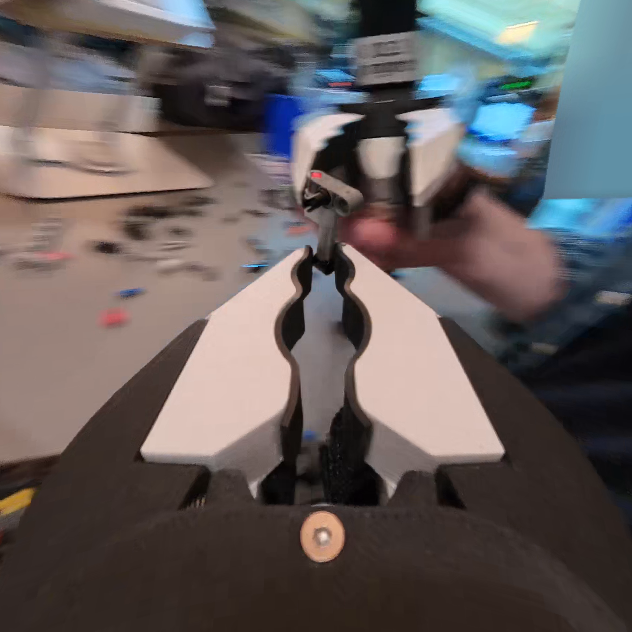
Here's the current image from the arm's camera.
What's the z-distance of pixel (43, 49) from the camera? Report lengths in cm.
Pixel (43, 49) sits about 31.2 centimetres away.
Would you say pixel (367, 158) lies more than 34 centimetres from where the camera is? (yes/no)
No.
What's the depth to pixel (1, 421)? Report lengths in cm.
20.3 centimetres.
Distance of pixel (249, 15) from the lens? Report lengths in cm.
Depth: 60.2 centimetres.
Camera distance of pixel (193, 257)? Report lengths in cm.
The camera is 36.5 centimetres from pixel (193, 257).
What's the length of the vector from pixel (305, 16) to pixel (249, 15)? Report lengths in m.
Looks like 0.150 metres.
